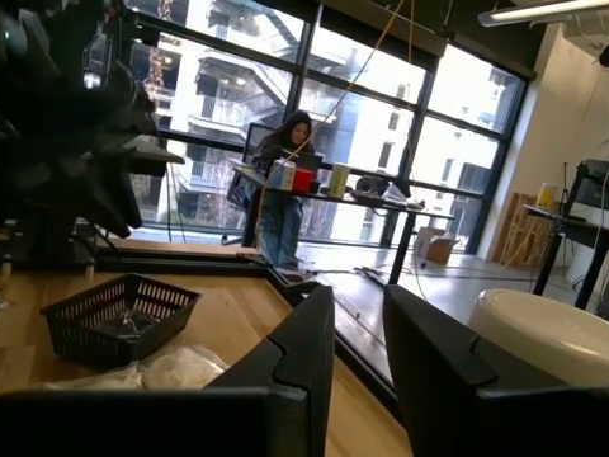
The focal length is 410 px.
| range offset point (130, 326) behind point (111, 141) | 14 cm. |
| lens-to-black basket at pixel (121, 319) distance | 53 cm. |
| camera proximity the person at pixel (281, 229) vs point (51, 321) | Point (51, 321). |
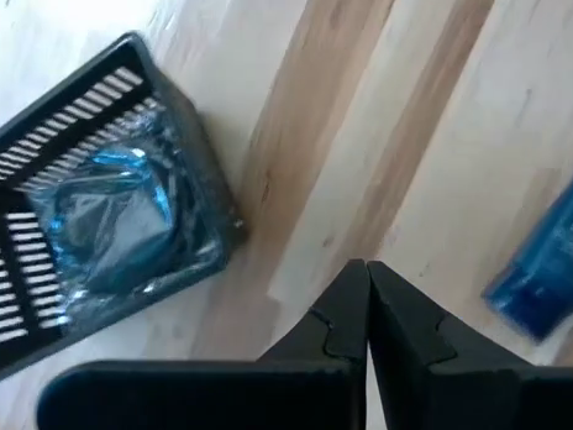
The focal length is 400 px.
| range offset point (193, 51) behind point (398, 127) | 4 cm. |
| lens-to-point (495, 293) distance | 15 cm. |
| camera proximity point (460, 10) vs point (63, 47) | Point (460, 10). |
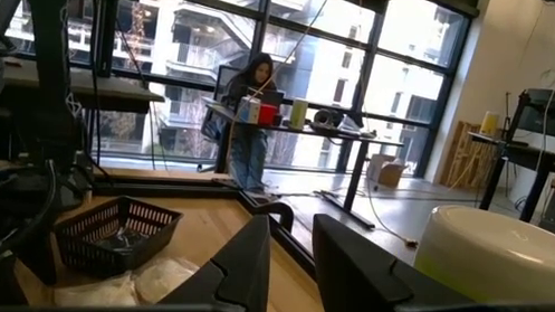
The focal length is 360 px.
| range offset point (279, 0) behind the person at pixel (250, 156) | 75 cm. |
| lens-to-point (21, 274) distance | 41 cm. |
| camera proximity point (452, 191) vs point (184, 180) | Point (184, 180). |
